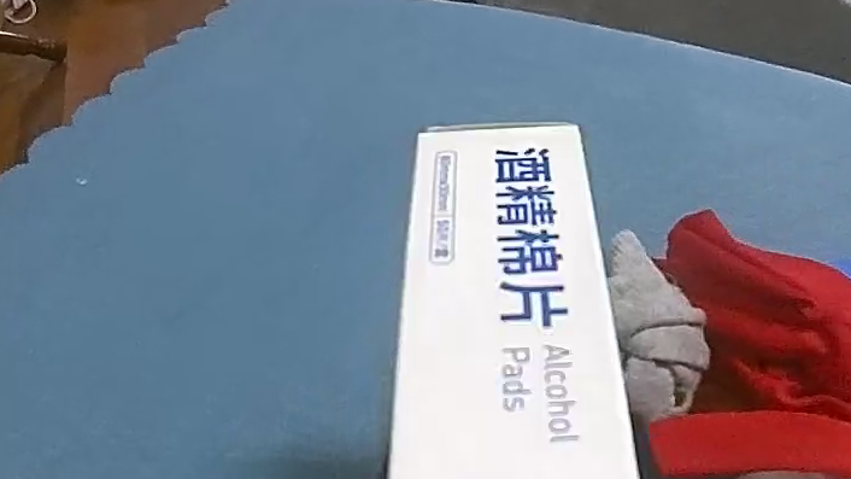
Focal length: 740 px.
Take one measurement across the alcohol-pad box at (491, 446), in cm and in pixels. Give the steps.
Real span ~ 3.0 cm
Endpoints: (390, 450), (631, 441)
Apparent span = sqrt((631 - 390)**2 + (450 - 441)**2) = 241 px
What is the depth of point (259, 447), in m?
0.219
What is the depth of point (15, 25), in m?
1.620
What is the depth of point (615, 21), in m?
1.272
